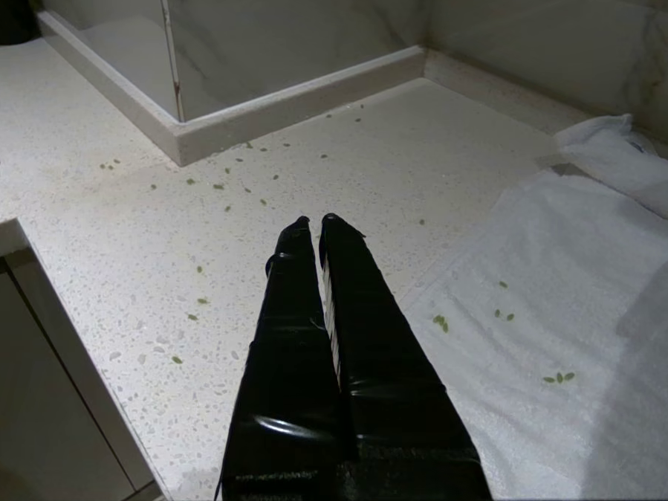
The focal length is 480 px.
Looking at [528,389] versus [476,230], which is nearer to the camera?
[528,389]

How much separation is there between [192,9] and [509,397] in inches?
17.36

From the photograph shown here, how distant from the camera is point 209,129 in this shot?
1.743 feet

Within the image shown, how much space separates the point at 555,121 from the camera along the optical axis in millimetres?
625

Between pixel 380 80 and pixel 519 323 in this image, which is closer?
pixel 519 323

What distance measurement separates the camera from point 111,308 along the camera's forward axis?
14.96 inches

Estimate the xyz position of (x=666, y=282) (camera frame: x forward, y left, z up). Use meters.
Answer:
(0.438, -0.281, -0.028)

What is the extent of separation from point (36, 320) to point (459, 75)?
0.651m

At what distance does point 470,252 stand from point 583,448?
188 mm

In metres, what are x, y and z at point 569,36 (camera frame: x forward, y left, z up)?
(0.592, -0.272, 0.250)

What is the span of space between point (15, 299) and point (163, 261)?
0.230m

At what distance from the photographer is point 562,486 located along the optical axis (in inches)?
12.02

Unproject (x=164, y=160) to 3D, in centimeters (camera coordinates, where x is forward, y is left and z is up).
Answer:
(53.6, 19.7, 10.3)

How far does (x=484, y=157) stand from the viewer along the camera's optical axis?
586 millimetres

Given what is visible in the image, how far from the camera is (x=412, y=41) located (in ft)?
2.339

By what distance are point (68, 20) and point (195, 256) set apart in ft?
1.618

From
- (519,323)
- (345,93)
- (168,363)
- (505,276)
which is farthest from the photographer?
(345,93)

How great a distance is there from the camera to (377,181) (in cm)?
53.7

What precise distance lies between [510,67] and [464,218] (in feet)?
0.922

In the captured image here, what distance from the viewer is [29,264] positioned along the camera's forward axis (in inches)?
19.57

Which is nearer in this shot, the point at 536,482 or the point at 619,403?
the point at 536,482

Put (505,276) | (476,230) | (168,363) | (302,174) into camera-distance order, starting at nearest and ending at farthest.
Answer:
1. (168,363)
2. (505,276)
3. (476,230)
4. (302,174)

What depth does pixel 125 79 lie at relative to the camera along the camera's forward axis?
583mm
